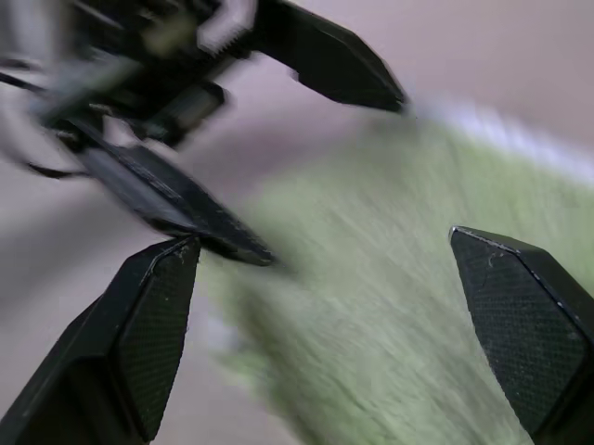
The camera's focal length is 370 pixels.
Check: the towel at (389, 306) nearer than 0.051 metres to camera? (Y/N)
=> N
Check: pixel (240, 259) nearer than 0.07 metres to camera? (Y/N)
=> N
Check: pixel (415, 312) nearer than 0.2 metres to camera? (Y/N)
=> Y
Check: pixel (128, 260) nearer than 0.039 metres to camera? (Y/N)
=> N
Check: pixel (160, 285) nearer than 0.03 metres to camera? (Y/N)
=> N
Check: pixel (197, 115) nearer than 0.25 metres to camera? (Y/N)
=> Y
